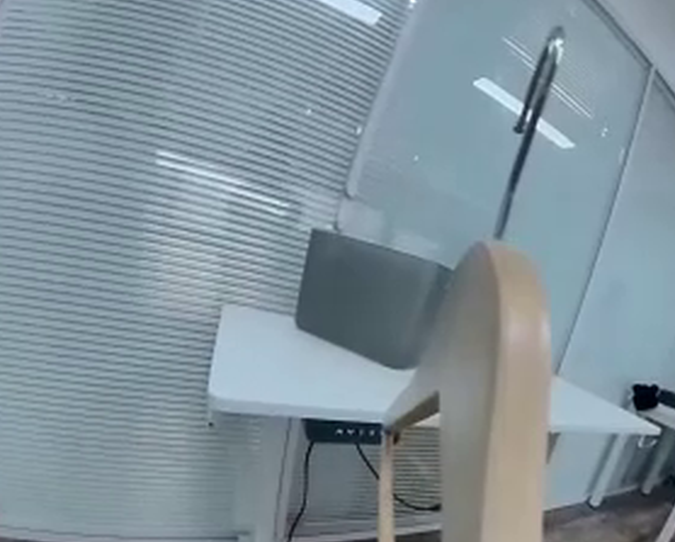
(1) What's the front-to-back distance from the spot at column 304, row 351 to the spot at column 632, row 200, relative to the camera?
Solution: 25.8 in behind.
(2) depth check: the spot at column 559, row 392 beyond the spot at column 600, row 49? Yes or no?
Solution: no
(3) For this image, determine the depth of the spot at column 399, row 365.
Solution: The depth is 29.0 in.
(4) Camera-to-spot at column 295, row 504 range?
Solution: The camera is 43.7 in from the spot at column 295, row 504.
